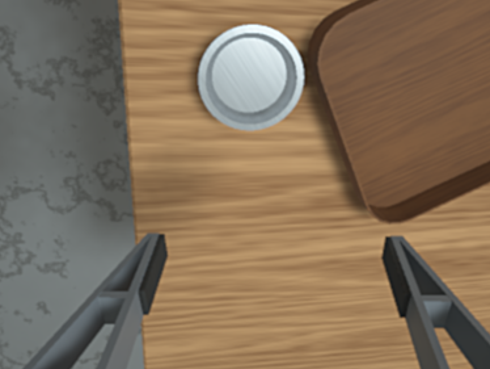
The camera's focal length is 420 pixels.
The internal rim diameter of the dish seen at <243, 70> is 5.2 cm.
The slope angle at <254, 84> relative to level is 0°.
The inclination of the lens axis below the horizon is 61°.
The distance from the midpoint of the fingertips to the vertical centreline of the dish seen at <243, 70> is 1.9 cm.
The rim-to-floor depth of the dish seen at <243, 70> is 1.0 cm.
